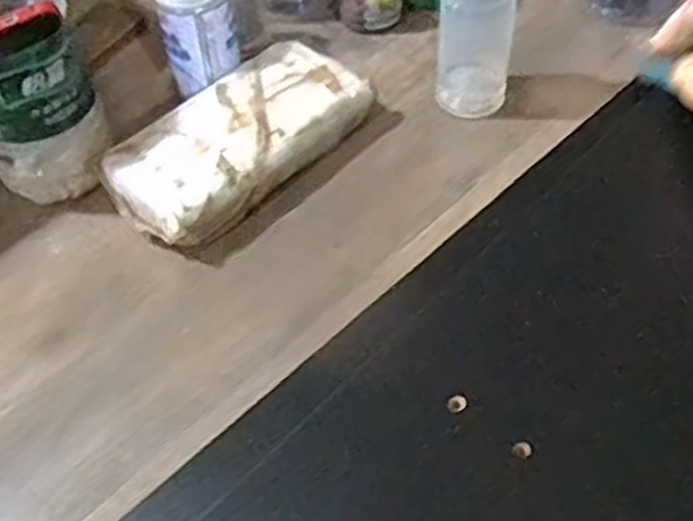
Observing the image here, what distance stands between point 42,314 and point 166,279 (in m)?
0.101

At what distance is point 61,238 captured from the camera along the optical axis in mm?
717

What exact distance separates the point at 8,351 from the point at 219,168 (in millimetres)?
218

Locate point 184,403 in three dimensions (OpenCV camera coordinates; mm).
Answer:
(-118, 104, 602)

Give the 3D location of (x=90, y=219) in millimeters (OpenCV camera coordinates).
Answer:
(-224, -36, 724)

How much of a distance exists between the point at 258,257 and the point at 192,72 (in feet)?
0.658

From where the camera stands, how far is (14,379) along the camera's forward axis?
2.035 feet

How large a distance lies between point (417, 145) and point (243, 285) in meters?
0.227

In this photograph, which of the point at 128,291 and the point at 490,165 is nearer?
the point at 128,291

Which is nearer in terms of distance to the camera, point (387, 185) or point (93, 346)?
point (93, 346)

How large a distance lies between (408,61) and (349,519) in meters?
0.583

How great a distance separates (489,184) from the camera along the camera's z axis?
2.302 feet

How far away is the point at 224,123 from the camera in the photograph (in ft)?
2.316

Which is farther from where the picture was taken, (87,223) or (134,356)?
(87,223)

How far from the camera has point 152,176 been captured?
0.679 metres

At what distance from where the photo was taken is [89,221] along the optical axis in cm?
72.5

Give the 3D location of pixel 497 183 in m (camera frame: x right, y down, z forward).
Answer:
(0.127, -0.065, 0.700)

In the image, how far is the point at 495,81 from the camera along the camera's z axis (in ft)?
2.564

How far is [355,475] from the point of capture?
40.7 cm

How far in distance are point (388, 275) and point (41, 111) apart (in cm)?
30.4

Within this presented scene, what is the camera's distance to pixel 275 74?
2.454 feet
